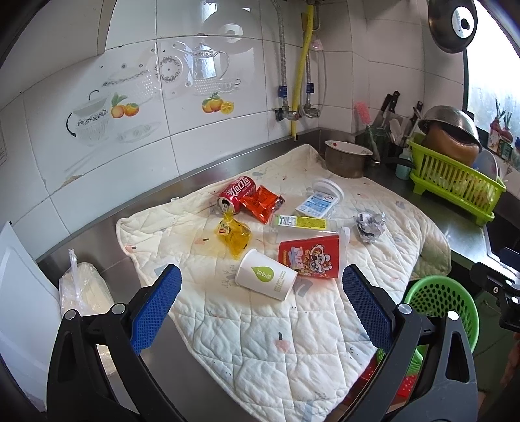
If this picture were rotated 90 degrees counterclockwise, which of the white paper cup or the red snack wrapper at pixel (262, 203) would be further left? the red snack wrapper
Using a heat-style depth colormap where near is light and far is dark, would the red snack wrapper or the white paper cup be the lighter patch? Answer the red snack wrapper or the white paper cup. the white paper cup
